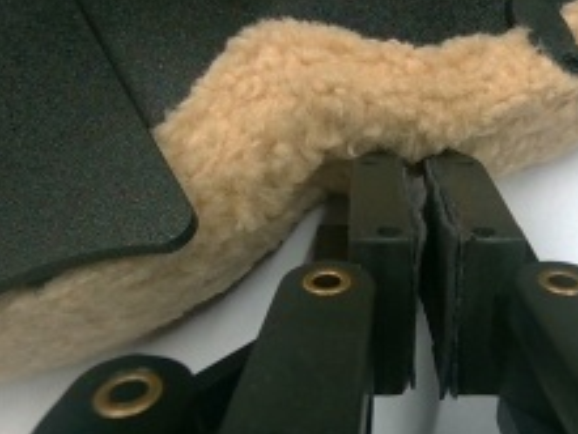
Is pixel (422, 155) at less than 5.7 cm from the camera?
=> No
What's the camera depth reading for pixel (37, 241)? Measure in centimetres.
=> Approx. 8.9 cm
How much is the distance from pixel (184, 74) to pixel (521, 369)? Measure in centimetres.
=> Approx. 7.7 cm
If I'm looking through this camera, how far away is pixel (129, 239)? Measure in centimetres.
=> Approx. 8.9 cm
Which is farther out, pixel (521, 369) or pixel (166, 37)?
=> Pixel (166, 37)
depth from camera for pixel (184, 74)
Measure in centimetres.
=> Approx. 10.7 cm
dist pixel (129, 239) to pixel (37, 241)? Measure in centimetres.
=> Approx. 1.3 cm
